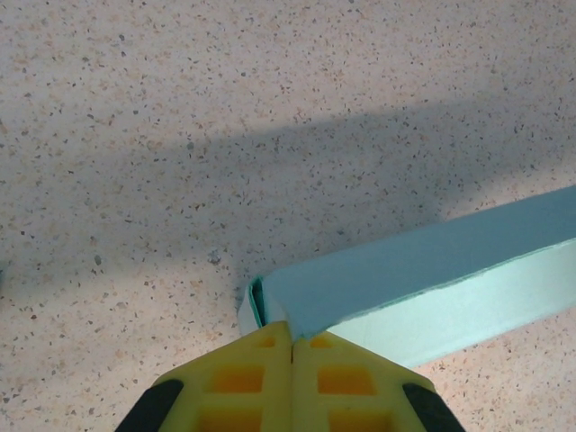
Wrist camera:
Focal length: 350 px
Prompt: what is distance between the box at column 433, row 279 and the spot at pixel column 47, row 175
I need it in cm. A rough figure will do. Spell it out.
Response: Twenty-one centimetres

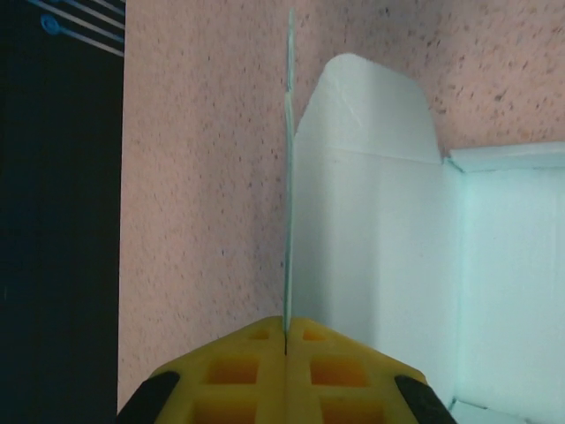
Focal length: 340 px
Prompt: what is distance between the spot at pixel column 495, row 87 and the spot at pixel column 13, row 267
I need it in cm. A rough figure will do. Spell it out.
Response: Forty-five centimetres

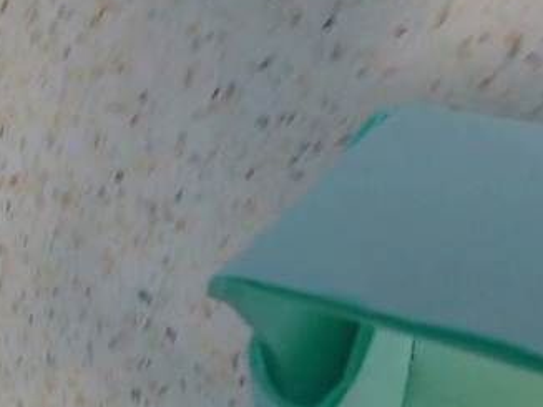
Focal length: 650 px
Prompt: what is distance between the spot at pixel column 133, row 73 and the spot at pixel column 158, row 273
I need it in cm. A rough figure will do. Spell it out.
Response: Five centimetres

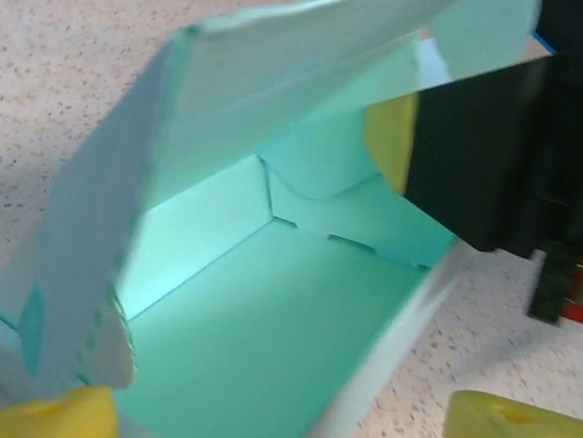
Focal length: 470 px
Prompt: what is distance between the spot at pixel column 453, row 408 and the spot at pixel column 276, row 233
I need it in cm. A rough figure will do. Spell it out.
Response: Fifteen centimetres

